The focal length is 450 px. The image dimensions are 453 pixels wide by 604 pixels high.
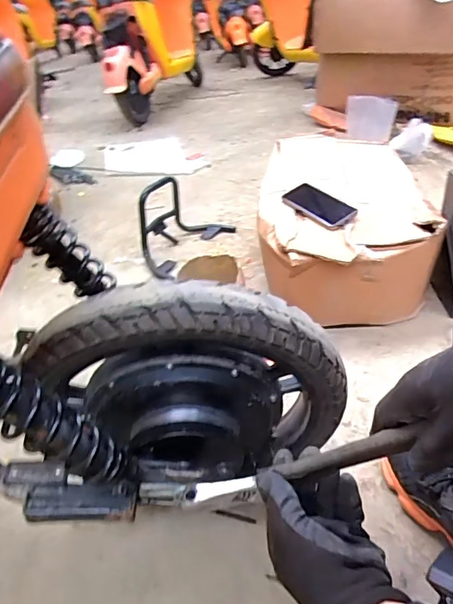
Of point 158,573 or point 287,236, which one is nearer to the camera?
point 158,573

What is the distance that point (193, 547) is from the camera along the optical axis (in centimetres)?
58.6

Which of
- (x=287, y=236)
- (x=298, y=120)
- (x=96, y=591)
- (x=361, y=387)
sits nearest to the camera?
(x=96, y=591)

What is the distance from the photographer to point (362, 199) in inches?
38.00

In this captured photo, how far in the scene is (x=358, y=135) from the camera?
1.848m

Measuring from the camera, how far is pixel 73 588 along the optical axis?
558mm

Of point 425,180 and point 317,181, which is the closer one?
point 317,181

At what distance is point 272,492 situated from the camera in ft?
1.191

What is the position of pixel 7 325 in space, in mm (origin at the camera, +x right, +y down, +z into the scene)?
(-492, 53, 1008)

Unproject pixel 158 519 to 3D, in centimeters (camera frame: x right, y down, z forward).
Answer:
(-9.4, 30.0, 61.9)

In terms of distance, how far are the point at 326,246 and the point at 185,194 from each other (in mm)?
959

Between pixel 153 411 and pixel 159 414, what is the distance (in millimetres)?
11

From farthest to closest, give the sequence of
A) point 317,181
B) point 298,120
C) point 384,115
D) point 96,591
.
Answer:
point 298,120
point 384,115
point 317,181
point 96,591

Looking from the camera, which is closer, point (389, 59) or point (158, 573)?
point (158, 573)

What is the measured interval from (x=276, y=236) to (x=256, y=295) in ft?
1.679

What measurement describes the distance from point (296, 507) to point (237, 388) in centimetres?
14.4

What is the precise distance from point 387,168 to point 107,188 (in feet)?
3.752

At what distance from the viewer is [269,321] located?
41.8 cm

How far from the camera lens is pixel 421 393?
0.299 metres

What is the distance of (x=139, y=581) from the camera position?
0.559m

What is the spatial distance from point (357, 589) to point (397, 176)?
3.135ft

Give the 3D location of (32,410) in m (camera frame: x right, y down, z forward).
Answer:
(-0.152, 0.085, 0.351)

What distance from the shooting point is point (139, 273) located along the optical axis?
1.258m
